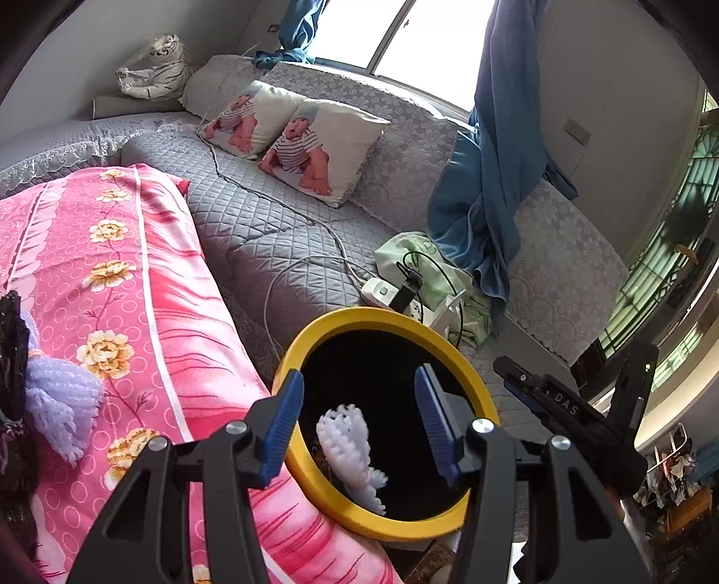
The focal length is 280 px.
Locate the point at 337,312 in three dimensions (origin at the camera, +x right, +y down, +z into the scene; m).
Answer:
(-0.025, 0.008, 0.310)

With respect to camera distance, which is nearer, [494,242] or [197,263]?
[197,263]

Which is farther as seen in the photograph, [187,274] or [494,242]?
[494,242]

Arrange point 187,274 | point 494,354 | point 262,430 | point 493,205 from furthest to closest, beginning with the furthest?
1. point 493,205
2. point 494,354
3. point 187,274
4. point 262,430

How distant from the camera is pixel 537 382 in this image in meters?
0.179

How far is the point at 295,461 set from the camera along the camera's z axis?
0.175 m

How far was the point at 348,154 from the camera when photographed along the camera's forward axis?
81.9cm

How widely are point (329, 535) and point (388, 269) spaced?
0.533 meters

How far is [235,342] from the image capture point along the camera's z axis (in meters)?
0.261

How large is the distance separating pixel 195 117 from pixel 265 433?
1880mm

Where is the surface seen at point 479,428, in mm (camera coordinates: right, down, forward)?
(38, 39, 75)

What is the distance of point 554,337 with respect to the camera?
0.791 m

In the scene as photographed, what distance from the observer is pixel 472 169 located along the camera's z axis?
724mm

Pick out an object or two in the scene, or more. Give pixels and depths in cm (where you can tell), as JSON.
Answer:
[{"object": "yellow-rimmed bin", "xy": [396, 321], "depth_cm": 35.5}, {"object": "white foam netting", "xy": [351, 449]}]

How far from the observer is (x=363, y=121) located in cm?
78.3

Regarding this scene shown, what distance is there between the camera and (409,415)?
356 mm

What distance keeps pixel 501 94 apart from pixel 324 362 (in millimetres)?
953

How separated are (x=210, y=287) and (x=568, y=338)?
104.1 cm
